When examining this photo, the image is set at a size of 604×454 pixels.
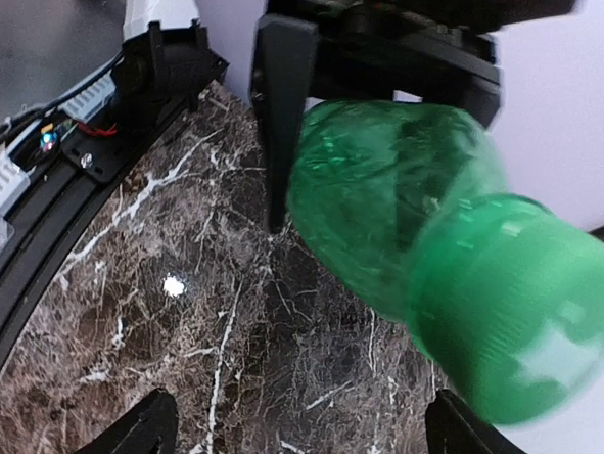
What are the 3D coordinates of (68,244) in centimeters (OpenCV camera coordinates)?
(-23.0, 1.7, 29.4)

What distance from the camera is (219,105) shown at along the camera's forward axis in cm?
48.7

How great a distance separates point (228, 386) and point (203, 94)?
394 mm

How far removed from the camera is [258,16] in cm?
45.1

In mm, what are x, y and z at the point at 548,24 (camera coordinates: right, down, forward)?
(327, -272, 332)

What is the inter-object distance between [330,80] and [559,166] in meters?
0.559

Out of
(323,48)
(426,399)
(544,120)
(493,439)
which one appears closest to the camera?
(493,439)

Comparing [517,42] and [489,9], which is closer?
[489,9]

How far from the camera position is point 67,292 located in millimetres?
277

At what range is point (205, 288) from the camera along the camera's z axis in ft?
1.227

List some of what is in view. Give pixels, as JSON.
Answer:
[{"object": "cap", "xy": [516, 305]}]

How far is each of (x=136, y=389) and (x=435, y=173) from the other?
32.8cm

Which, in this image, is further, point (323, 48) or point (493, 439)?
point (323, 48)

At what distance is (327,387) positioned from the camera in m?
0.421

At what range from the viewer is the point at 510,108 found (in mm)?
449

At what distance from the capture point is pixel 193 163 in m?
0.423

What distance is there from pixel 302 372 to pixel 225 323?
0.117 metres

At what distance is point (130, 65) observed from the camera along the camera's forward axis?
27.5 centimetres
